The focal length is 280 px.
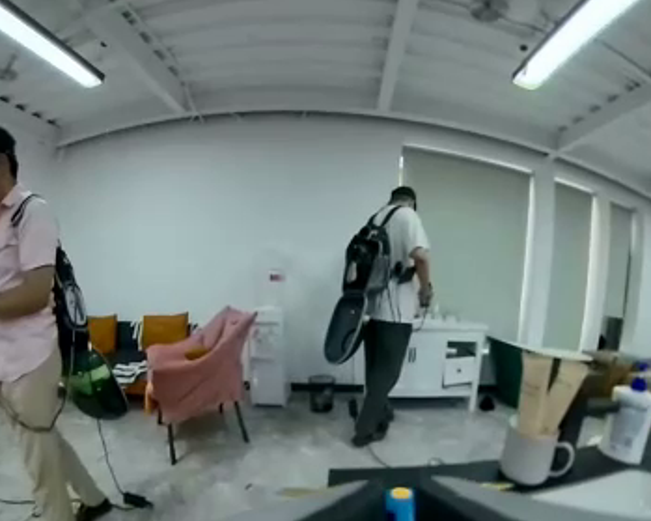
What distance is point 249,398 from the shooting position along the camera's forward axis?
2.348 m

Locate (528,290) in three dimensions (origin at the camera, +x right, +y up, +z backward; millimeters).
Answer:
(2161, -218, -2543)

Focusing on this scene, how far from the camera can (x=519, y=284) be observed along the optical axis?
2.619m

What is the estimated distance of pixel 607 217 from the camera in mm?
2489

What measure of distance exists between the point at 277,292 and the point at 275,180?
1.074 metres

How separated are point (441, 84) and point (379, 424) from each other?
2.783 m

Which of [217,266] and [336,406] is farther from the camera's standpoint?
[217,266]

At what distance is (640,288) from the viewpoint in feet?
7.521

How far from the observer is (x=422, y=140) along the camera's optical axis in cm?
272.2

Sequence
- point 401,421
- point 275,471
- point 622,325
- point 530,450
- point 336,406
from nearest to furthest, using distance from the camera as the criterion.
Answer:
point 530,450
point 275,471
point 401,421
point 336,406
point 622,325

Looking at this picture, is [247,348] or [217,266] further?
[217,266]

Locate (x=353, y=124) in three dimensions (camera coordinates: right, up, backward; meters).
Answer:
(0.229, 1.330, -2.759)

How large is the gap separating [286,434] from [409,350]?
3.673 ft

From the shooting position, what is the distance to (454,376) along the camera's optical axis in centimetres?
197.3

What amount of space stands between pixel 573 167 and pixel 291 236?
128.30 inches

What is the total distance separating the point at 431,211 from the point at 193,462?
2828 millimetres

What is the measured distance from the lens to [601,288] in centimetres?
239.5

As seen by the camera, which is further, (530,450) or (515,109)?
(515,109)

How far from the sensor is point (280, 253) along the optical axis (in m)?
2.424

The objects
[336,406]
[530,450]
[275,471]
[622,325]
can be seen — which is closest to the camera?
[530,450]

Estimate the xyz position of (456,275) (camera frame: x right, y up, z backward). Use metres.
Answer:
(1.299, -0.108, -2.655)

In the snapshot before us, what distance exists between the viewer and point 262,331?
223.1 centimetres

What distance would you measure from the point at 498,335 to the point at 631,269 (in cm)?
234.8
